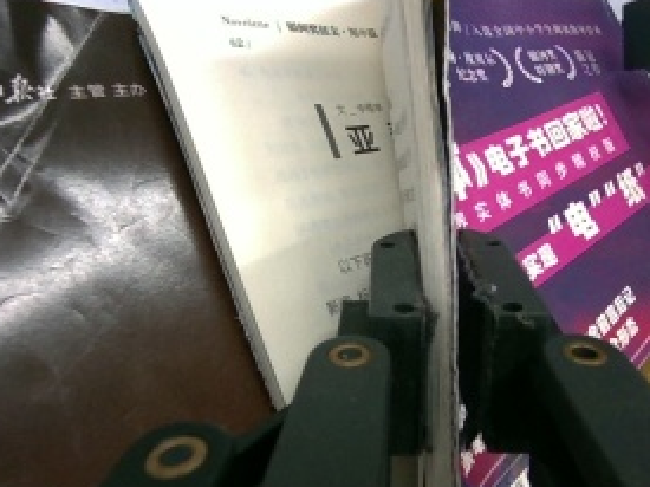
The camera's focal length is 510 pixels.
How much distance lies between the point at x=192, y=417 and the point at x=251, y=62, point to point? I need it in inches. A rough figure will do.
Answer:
Approx. 3 in
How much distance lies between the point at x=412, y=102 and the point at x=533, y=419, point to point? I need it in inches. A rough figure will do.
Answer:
Approx. 2 in
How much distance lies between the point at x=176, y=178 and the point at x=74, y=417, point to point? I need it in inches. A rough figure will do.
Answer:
Approx. 2 in
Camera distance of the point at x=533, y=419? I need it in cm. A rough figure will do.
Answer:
Approx. 7 cm
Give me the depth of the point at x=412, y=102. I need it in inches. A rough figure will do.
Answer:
Approx. 3 in
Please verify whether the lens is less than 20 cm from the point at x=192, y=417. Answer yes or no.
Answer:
Yes
